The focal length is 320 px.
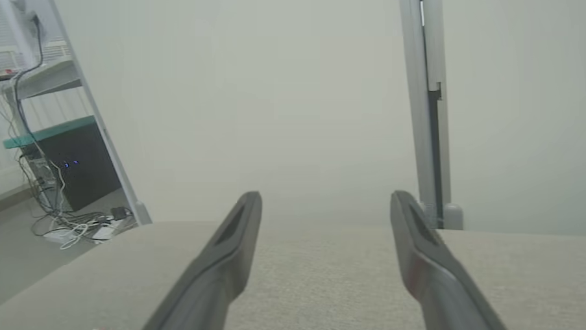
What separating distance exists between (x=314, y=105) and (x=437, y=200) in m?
0.355

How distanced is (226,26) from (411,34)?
0.425 metres

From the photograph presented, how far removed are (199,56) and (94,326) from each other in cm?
65.3

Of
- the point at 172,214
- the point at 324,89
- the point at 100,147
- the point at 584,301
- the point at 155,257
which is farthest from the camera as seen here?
the point at 100,147

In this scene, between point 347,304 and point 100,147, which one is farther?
point 100,147

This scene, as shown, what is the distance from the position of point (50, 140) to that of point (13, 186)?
91.2 cm

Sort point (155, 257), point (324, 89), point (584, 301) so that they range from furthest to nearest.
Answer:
point (324, 89)
point (155, 257)
point (584, 301)

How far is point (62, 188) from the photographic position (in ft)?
6.070

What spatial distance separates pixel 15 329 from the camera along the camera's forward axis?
1.332 ft

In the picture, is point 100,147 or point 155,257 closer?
point 155,257

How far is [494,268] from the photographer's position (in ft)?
0.979

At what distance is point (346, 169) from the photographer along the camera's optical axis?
2.491 ft

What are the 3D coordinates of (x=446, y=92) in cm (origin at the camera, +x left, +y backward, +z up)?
(-29.4, -59.5, 14.0)

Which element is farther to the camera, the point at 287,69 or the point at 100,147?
the point at 100,147

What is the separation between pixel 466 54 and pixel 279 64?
0.391 metres

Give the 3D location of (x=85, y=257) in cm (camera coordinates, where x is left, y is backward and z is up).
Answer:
(36.1, -57.5, -16.1)

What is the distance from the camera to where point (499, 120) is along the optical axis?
0.568 metres

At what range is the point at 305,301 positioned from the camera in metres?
0.314

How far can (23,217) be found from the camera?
211.6 centimetres

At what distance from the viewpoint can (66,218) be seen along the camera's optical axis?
1846 mm

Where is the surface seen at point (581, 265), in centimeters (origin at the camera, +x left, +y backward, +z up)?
(-27.7, -27.9, -9.7)

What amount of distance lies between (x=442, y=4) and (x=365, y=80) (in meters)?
0.194

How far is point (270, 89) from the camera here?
30.51 inches
